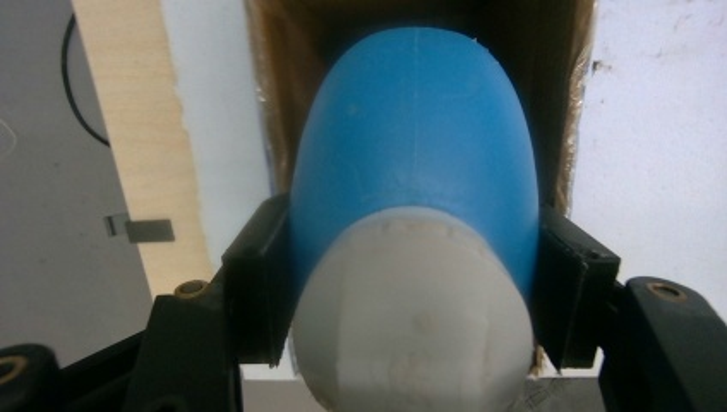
From the camera's point of view, is point (141, 57) or the cardboard box located at (575, 103) farther away?
=> Point (141, 57)
How far does point (554, 138) sit from the cardboard box located at (575, 103)? Answer in millimeters.
=> 12 mm
What's the distance to point (582, 196) from the camera position? Answer in millimeters.
=> 277 mm
Estimate how far from the lens point (684, 230) is. Answer in millimeters.
=> 278 mm
Is point (645, 201) located more distant from the camera compared to point (163, 254)? Return a boolean.
=> False
Is point (566, 42) in excess of 270 mm from the lens? Return a boolean.
=> False
